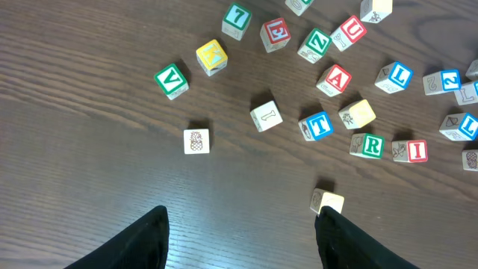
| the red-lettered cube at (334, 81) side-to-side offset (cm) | 12.5 right |
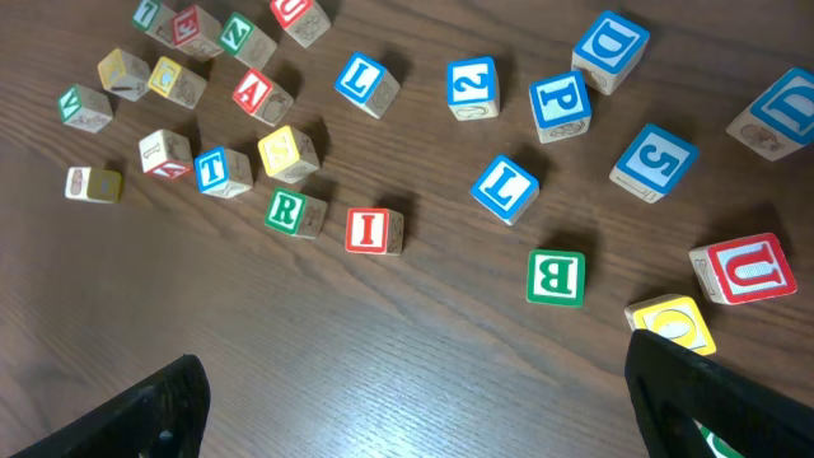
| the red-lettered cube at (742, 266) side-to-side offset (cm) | 16.9 right |
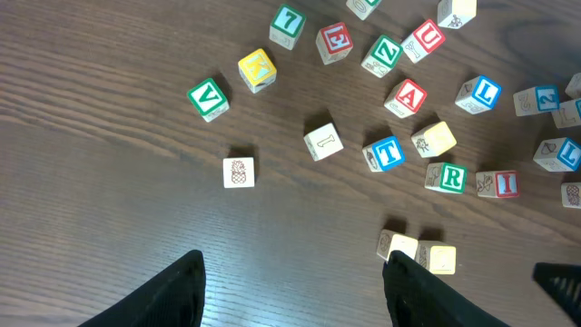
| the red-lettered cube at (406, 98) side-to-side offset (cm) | 12.6 right |
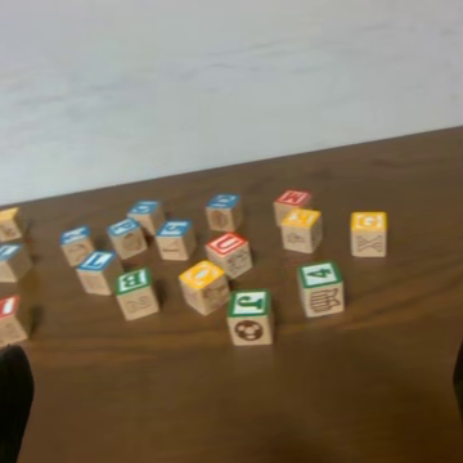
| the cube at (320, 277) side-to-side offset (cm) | 6.6 right |
